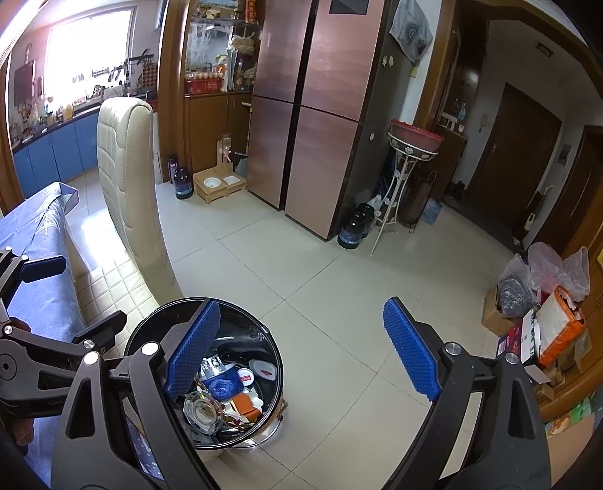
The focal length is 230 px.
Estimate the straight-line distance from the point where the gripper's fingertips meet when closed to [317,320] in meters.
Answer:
1.041

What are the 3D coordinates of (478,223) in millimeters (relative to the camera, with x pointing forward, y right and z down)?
(2317, 2262, -235)

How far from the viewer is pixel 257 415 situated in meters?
0.340

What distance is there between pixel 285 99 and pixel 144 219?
1241mm

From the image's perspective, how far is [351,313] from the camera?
3.811 feet

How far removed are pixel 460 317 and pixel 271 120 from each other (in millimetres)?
1793

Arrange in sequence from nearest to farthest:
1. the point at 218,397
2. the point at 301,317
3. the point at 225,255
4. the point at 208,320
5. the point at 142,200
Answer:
the point at 208,320 → the point at 142,200 → the point at 218,397 → the point at 301,317 → the point at 225,255

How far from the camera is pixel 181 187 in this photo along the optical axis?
1.639 m

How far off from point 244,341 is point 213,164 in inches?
69.31

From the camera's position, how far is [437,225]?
2.045m

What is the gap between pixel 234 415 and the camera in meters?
0.321

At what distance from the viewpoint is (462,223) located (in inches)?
87.76

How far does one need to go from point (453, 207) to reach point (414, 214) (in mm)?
1267

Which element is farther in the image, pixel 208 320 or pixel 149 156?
pixel 149 156

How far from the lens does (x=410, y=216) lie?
5.743ft

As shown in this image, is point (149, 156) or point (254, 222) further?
point (254, 222)

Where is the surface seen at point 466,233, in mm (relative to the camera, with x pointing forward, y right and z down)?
(2073, 1813, -95)

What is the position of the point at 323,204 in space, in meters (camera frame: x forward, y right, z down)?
(1.415, 0.138, -0.230)

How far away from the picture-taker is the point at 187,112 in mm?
1365

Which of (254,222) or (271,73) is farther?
(254,222)

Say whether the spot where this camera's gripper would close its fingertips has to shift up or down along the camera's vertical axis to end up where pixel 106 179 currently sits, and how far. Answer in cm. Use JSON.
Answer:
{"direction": "up", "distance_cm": 19.2}

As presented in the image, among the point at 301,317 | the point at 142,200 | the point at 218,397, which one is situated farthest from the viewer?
the point at 301,317

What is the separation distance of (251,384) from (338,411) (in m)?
0.591

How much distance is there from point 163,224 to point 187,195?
0.373 metres

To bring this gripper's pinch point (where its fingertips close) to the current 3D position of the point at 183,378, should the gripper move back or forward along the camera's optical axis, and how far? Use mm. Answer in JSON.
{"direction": "back", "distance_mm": 63}

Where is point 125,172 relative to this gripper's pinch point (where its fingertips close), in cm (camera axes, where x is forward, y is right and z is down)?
(11.5, -24.3, -13.3)

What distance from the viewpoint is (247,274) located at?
124.9 centimetres
